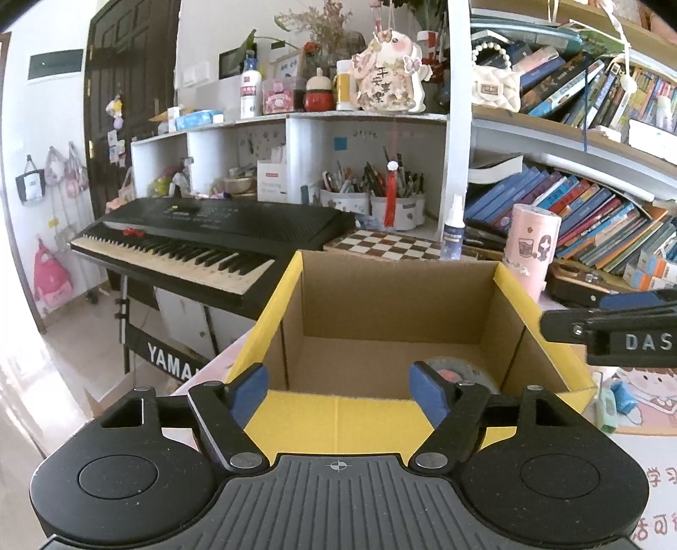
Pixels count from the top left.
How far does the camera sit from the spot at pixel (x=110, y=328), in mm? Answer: Depth: 1595 millimeters.
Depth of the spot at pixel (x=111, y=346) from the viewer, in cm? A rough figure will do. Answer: It's about 145 centimeters away.
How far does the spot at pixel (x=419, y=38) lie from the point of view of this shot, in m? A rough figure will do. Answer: Close to 0.54 meters.
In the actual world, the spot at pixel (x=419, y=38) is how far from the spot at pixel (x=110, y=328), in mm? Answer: The distance is about 2108 millimeters.
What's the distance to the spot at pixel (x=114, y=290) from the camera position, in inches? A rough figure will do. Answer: I'd estimate 78 inches.
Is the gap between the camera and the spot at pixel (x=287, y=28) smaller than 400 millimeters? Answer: no
